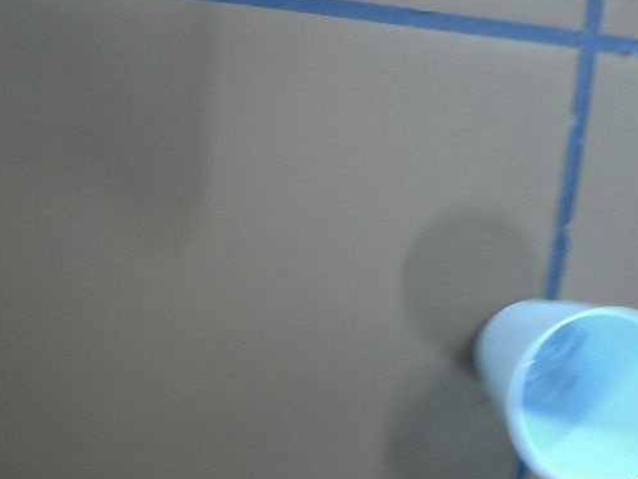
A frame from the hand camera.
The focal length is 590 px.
depth at the cup near (x=588, y=396):
12.2 in.
depth reading for the spot at (x=7, y=143):
12.4 in.
measured depth of the spot at (x=269, y=206):
12.8 in.
camera depth of the spot at (x=109, y=335):
12.7 in.
